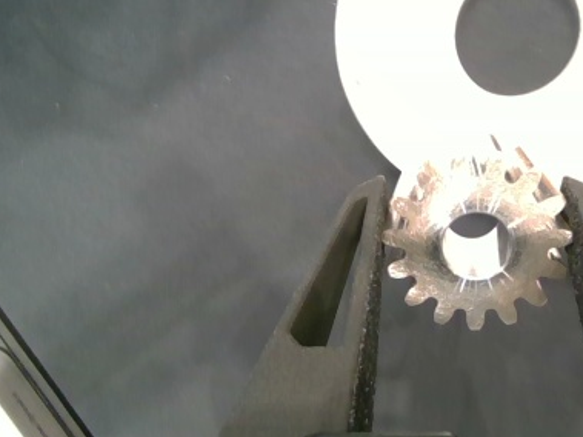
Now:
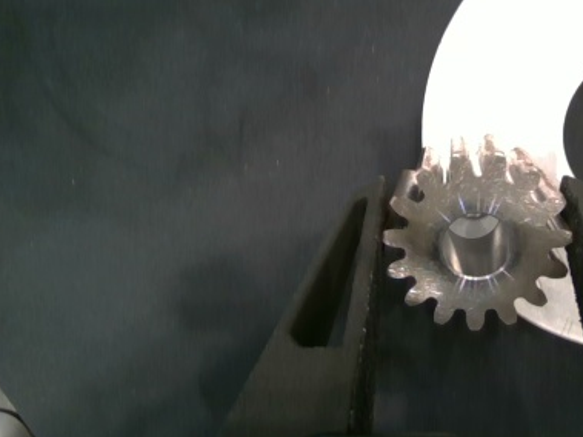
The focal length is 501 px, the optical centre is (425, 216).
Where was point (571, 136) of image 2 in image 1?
[463, 46]
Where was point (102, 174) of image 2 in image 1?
[82, 97]
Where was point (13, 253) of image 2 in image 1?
[5, 170]
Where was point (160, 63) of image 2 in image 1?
[131, 1]
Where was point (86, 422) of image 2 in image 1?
[66, 319]
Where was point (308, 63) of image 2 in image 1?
out of view
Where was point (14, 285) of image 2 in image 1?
[5, 198]
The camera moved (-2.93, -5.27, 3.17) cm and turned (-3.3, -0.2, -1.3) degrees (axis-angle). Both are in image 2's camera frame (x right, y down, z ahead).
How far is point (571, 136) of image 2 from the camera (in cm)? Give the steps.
In image 1: (463, 46)
Lens distortion: small
Corrected for the turn = (463, 46) rotated by (3.3, 0.2, 1.3) degrees = (470, 14)
Disparity in y = 14 − 136 = -122 px
Pixels from centre = 14 − 216 = -202 px
Depth = (focal length × move down − pixels from centre × move ahead) ÷ disparity = (501 × (-5.27) − (-202) × 3.17) ÷ (-122) = (-2640.27 − (-640.34)) ÷ (-122) = -1999.93 ÷ (-122) = 16.4 cm
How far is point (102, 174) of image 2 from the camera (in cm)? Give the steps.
In image 1: (82, 97)
Lens distortion: small
Corrected for the turn = (82, 97) rotated by (3.3, 0.2, 1.3) degrees = (82, 58)
Disparity in y = 58 − 174 = -116 px
Pixels from centre = 58 − 216 = -158 px
Depth = (focal length × move down − pixels from centre × move ahead) ÷ disparity = (501 × (-5.27) − (-158) × 3.17) ÷ (-116) = (-2640.27 − (-500.86)) ÷ (-116) = -2139.41 ÷ (-116) = 18.4 cm
